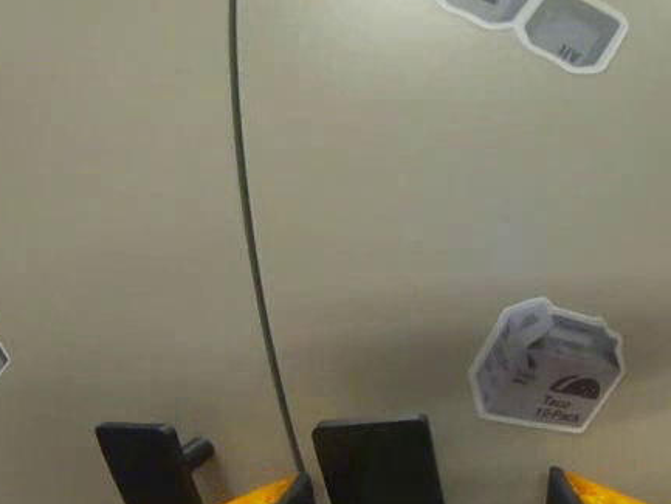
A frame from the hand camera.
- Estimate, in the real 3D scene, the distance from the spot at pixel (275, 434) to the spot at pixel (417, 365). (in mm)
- 57 millimetres
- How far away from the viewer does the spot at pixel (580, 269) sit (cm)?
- 13.3 centimetres
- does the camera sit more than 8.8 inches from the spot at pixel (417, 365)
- no
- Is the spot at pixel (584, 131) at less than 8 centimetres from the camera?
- no
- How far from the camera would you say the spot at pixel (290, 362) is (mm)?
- 156 millimetres
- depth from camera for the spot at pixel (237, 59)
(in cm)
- 15.8 centimetres
